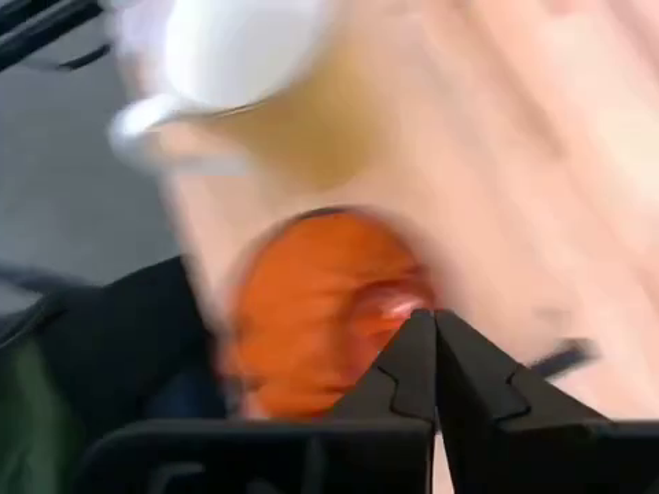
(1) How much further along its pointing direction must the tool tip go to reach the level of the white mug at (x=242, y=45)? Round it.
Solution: approximately 15 centimeters
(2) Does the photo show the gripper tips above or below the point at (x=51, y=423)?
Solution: above
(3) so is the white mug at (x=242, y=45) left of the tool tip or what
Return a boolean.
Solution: true
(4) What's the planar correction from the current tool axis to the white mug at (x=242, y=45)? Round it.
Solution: 9 centimeters left; 7 centimeters up
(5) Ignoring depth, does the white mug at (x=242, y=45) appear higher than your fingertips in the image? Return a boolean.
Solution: true
